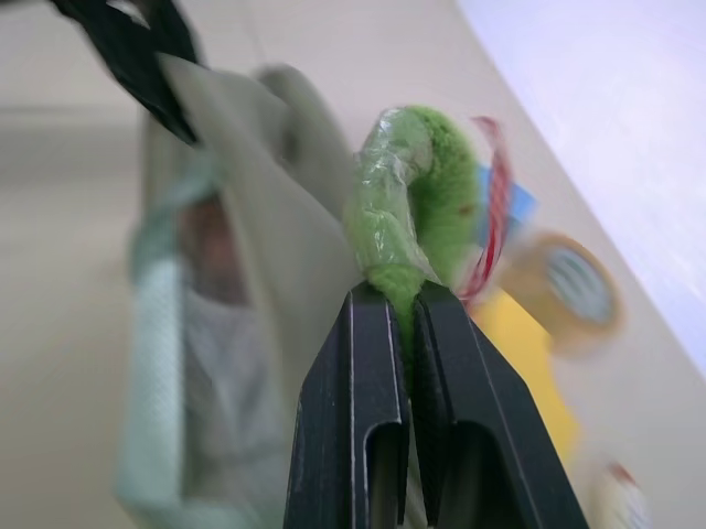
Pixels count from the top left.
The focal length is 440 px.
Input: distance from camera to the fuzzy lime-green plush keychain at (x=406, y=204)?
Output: 10.4 centimetres from the camera.
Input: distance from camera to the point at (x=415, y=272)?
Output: 8.6 centimetres from the camera.
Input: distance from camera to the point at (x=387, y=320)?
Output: 7.3 centimetres from the camera.
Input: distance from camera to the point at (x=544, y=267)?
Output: 38.5 centimetres from the camera.
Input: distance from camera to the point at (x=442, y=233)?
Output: 12.4 centimetres from the camera.
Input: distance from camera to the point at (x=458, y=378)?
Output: 6.3 centimetres from the camera.
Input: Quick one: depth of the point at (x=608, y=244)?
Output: Looks like 50.9 centimetres.
